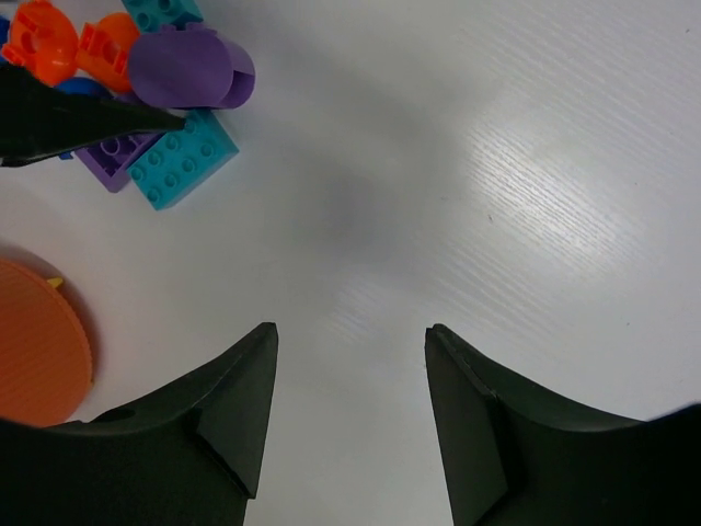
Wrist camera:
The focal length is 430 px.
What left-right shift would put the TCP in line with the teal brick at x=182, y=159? Approximately 4.0 inches to the left.
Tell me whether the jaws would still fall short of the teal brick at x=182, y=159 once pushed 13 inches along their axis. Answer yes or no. no
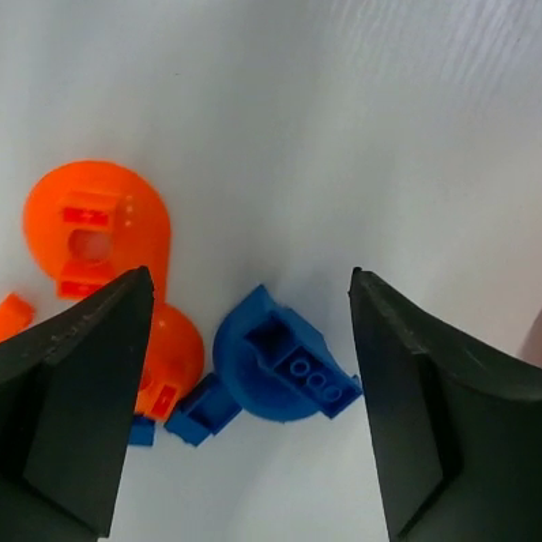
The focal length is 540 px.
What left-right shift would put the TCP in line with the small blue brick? Approximately 0.8 inches to the left.
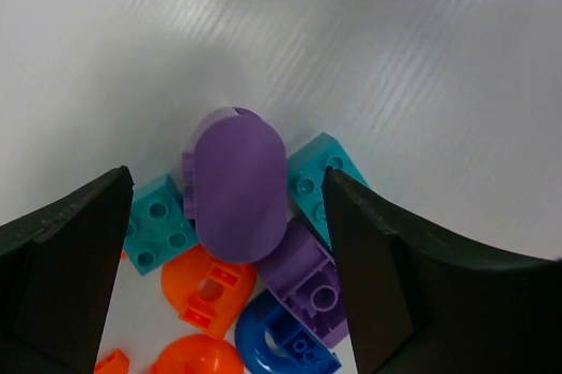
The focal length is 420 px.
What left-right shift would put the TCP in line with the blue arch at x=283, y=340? Approximately 1.0 inches to the right.
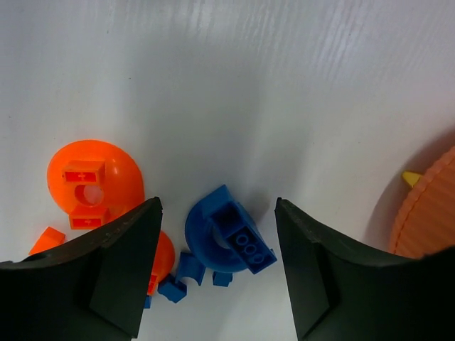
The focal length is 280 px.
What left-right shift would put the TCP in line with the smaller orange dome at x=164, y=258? Approximately 1.2 inches to the left.
